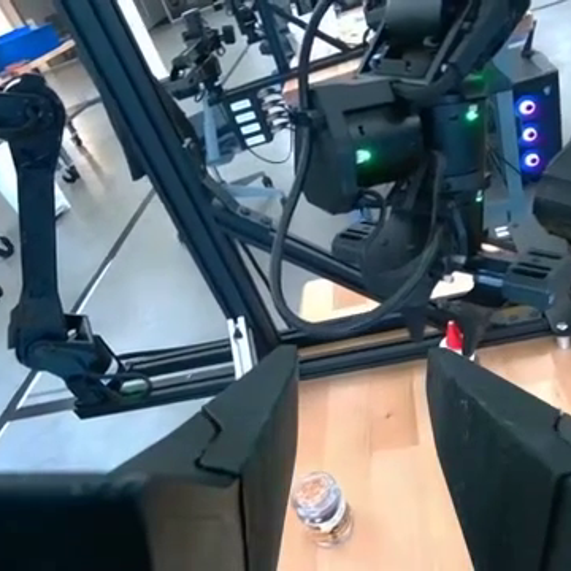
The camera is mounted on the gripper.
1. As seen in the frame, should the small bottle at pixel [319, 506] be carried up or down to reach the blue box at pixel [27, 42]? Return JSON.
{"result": "up"}
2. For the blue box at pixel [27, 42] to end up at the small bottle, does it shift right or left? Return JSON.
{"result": "right"}
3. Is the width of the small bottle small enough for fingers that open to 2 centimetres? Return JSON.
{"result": false}
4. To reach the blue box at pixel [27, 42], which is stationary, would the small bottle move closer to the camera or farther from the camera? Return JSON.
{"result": "farther"}
